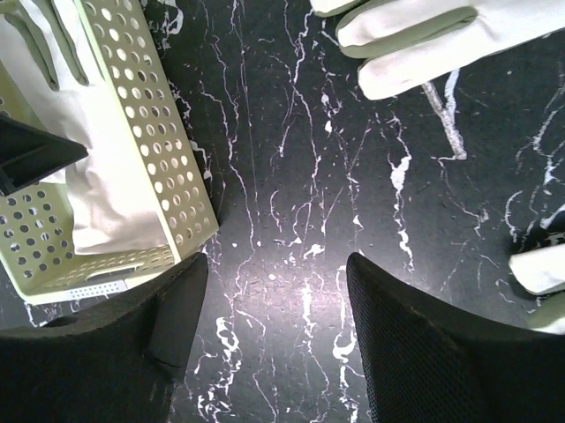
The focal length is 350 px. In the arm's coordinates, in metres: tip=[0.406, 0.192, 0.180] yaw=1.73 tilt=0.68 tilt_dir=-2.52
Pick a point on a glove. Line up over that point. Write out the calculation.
Glove: pixel (412, 41)
Spot straight below the gripper: (344, 192)
Gap right in the image ≈ 0.045 m
Gap up in the image ≈ 0.112 m
Image right, in the arm's axes = (cos(yaw), sin(yaw)) = (cos(1.73), sin(1.73)) = (-0.159, 0.987)
Image up, in the arm's axes = (-sin(yaw), cos(yaw)) = (-0.987, -0.159)
Move = gap right * image right + gap up * image up = 0.045 * (-0.159, 0.987) + 0.112 * (-0.987, -0.159) = (-0.118, 0.027) m
Target = tip + move = (0.406, 0.192) + (-0.118, 0.027) = (0.288, 0.219) m
Distance to move = sqrt((-0.118)^2 + 0.027^2) = 0.121 m
Already lined up (within 0.02 m)? 0.121 >= 0.02, so no
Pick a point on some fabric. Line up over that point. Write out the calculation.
Fabric: pixel (112, 200)
Spot straight below the gripper: (344, 192)
Gap right in the image ≈ -0.230 m
Gap up in the image ≈ -0.020 m
Image right, in the arm's axes = (cos(yaw), sin(yaw)) = (cos(1.73), sin(1.73)) = (-0.159, 0.987)
Image up, in the arm's axes = (-sin(yaw), cos(yaw)) = (-0.987, -0.159)
Move = gap right * image right + gap up * image up = -0.230 * (-0.159, 0.987) + (-0.020) * (-0.987, -0.159) = (0.056, -0.224) m
Target = tip + move = (0.406, 0.192) + (0.056, -0.224) = (0.462, -0.032) m
Distance to move = sqrt(0.056^2 + (-0.224)^2) = 0.231 m
Already lined up (within 0.02 m)? 0.231 >= 0.02, so no
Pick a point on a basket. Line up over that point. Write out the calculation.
Basket: pixel (41, 264)
Spot straight below the gripper: (344, 192)
Gap right in the image ≈ -0.296 m
Gap up in the image ≈ -0.085 m
Image right, in the arm's axes = (cos(yaw), sin(yaw)) = (cos(1.73), sin(1.73)) = (-0.159, 0.987)
Image up, in the arm's axes = (-sin(yaw), cos(yaw)) = (-0.987, -0.159)
Move = gap right * image right + gap up * image up = -0.296 * (-0.159, 0.987) + (-0.085) * (-0.987, -0.159) = (0.131, -0.279) m
Target = tip + move = (0.406, 0.192) + (0.131, -0.279) = (0.537, -0.087) m
Distance to move = sqrt(0.131^2 + (-0.279)^2) = 0.308 m
Already lined up (within 0.02 m)? 0.308 >= 0.02, so no
